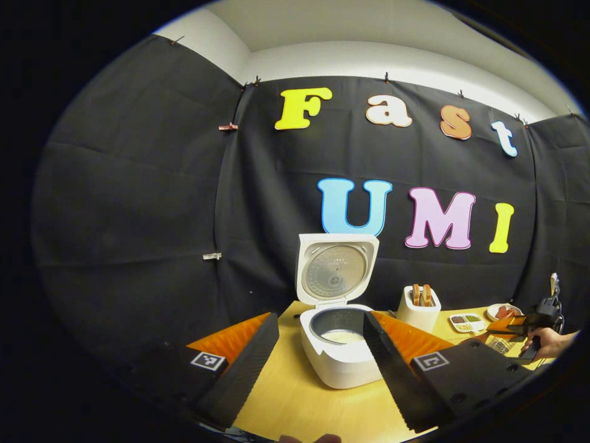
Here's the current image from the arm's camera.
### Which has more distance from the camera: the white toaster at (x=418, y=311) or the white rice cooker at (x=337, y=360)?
white toaster

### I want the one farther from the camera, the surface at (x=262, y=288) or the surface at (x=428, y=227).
surface at (x=262, y=288)

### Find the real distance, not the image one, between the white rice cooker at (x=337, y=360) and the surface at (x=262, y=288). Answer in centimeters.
70.0

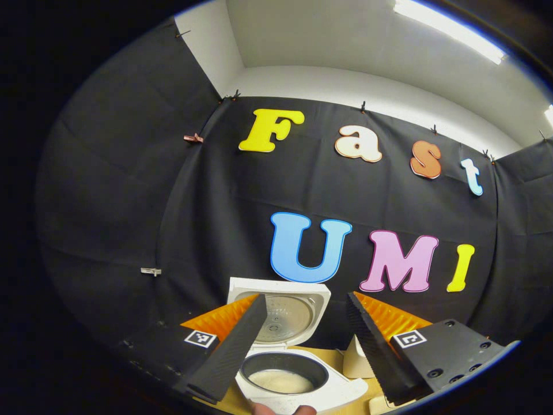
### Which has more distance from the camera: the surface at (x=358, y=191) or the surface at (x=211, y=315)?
surface at (x=358, y=191)

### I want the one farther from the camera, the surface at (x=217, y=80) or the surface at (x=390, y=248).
surface at (x=217, y=80)

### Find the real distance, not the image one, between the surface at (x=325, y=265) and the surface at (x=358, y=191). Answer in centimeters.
37.2

